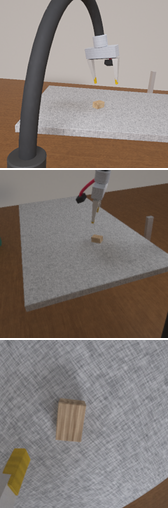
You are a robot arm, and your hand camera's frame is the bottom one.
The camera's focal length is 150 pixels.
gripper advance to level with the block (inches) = 3.4
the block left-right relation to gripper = left
